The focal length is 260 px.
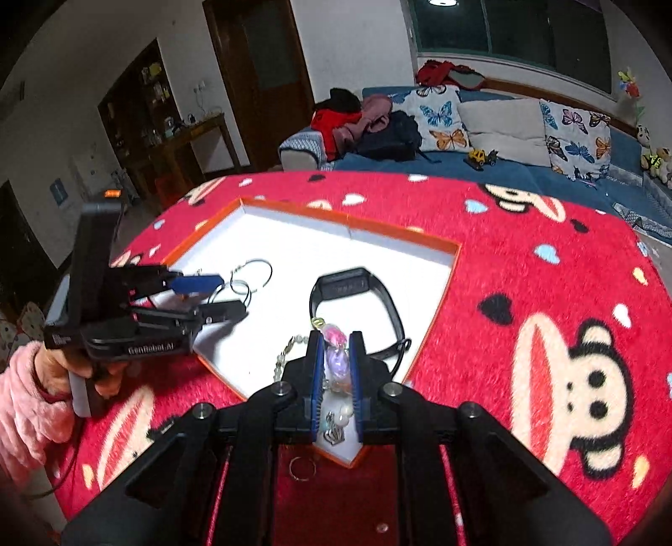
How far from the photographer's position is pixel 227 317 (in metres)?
0.20

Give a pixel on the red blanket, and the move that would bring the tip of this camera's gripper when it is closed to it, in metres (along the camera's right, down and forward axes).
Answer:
(525, 294), offset (0.167, -0.019, 0.056)

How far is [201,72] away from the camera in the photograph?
5.576 ft

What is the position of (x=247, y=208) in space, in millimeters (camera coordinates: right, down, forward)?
(-129, -95, 348)

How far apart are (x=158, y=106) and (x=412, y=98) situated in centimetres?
313.8

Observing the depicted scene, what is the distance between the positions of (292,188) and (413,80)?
1664mm

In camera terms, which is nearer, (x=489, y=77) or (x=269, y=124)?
(x=489, y=77)

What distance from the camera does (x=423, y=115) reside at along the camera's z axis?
1.27m

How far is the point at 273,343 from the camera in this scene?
0.20m

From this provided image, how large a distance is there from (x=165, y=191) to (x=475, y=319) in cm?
301.4

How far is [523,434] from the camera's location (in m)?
0.11

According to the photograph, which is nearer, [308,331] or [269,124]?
[308,331]

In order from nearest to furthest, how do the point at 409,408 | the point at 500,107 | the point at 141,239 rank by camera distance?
the point at 409,408
the point at 141,239
the point at 500,107

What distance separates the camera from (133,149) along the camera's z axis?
3.00 metres

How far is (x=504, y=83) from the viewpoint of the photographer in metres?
1.17

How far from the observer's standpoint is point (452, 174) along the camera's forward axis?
1038mm

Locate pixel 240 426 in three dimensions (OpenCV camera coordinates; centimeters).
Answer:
(-2.5, 4.0, 5.6)

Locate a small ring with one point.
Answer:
(303, 467)

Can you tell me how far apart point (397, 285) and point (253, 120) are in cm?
260.7
